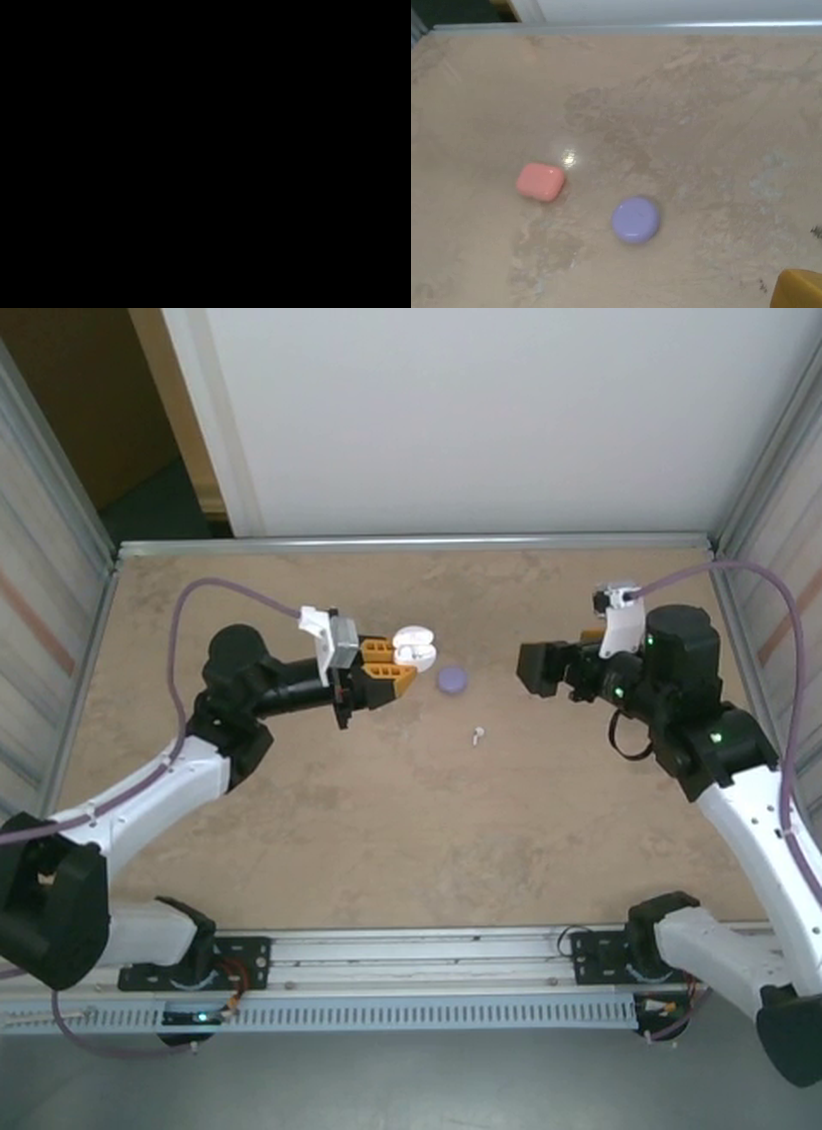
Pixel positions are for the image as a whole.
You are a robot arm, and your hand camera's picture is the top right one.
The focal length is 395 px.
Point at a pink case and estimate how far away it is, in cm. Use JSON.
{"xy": [540, 182], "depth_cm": 48.1}
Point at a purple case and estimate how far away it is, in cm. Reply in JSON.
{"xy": [635, 221], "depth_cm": 40.6}
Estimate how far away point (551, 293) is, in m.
0.412
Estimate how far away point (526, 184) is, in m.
0.487
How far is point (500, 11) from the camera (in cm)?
86.2
